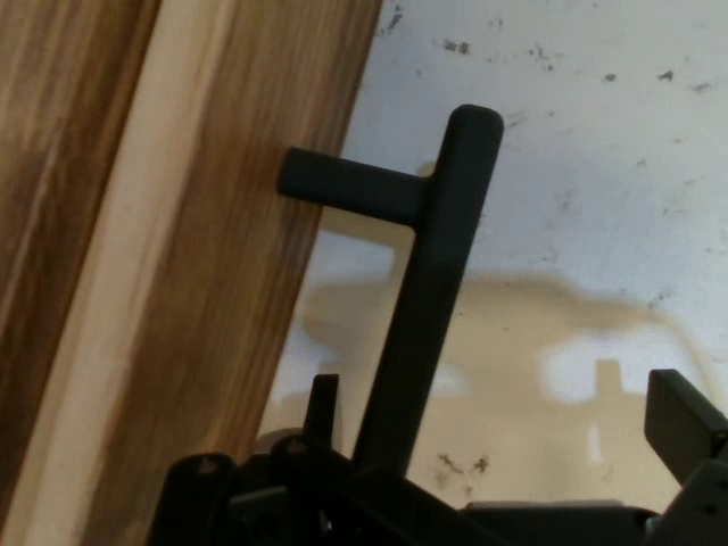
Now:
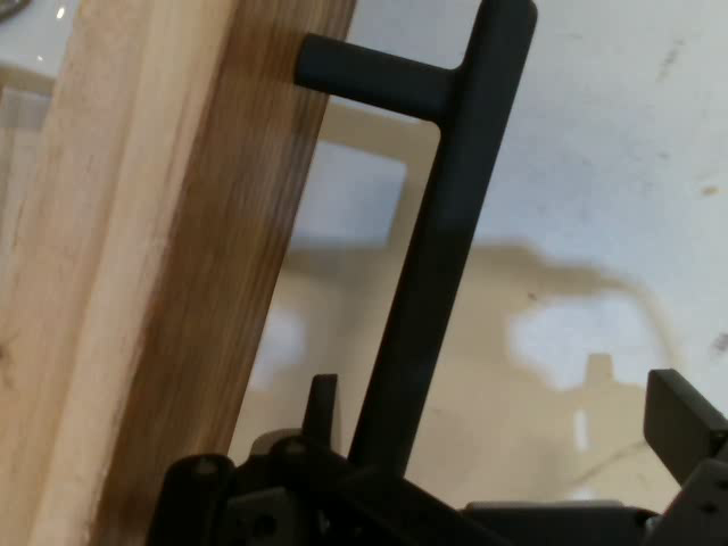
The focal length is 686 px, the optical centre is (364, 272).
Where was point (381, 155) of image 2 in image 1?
out of view
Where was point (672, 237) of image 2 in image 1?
out of view
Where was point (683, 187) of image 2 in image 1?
out of view
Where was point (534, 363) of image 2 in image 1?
out of view
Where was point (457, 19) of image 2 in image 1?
out of view
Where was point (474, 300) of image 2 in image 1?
out of view
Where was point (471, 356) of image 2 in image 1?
out of view
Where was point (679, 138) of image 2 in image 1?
out of view
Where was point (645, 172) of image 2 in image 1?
out of view
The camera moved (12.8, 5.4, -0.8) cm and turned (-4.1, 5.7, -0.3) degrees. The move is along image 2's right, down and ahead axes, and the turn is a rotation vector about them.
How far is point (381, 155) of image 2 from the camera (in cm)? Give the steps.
Same point in image 1: out of view, so can't triangulate
Estimated depth ~ 24.7 cm
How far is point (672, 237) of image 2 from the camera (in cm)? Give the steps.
Same point in image 1: out of view, so can't triangulate
Estimated depth ~ 23.7 cm
